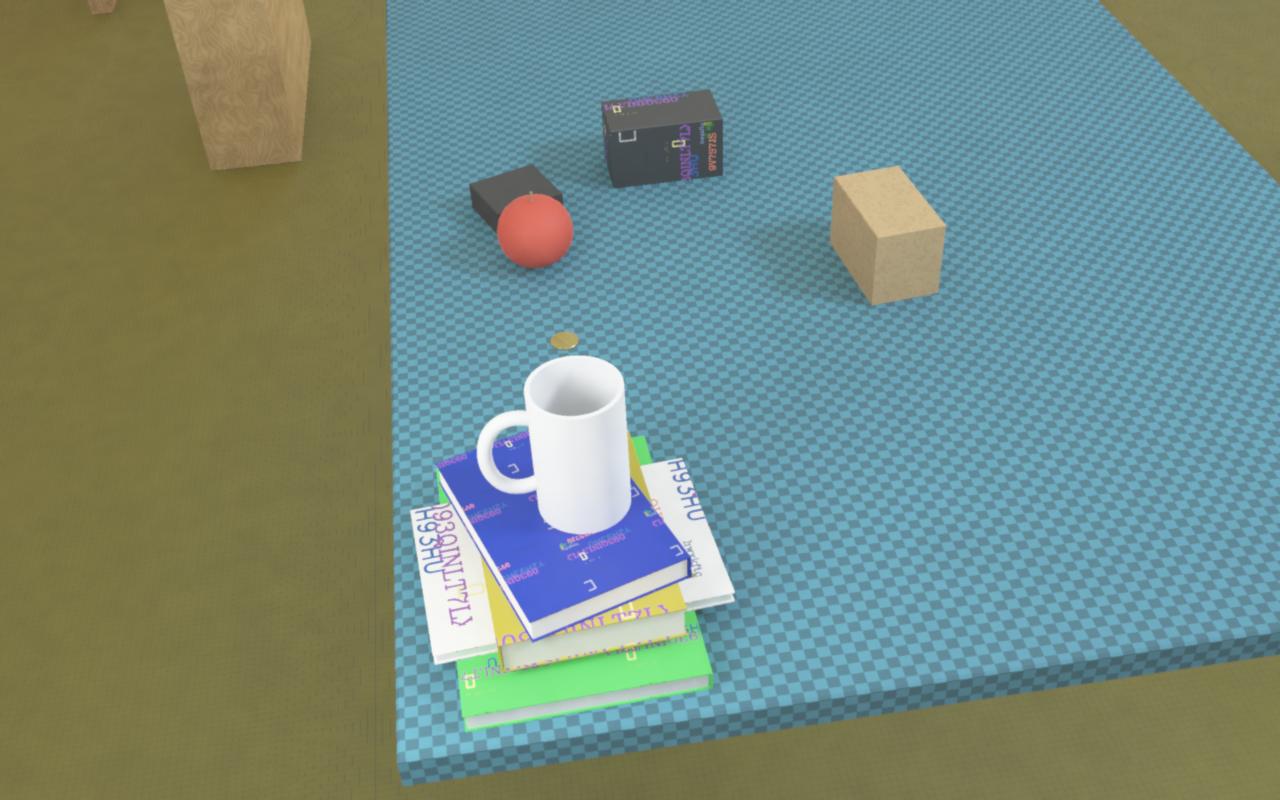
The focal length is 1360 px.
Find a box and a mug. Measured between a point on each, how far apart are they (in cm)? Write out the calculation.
Box: pixel (662, 138), depth ≈ 139.5 cm
Mug: pixel (570, 446), depth ≈ 88.7 cm
Difference in the image plane ≈ 30.6 cm
Depth difference = 139.5 - 88.7 = 50.8 cm
Total distance = √(difference in the image plane² + depth difference²) = √(30.6² + 50.8²) = 59.3 cm
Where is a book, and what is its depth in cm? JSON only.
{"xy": [552, 558], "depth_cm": 92.3}
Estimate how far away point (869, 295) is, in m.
1.25
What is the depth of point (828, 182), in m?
1.42
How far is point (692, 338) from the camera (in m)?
1.22
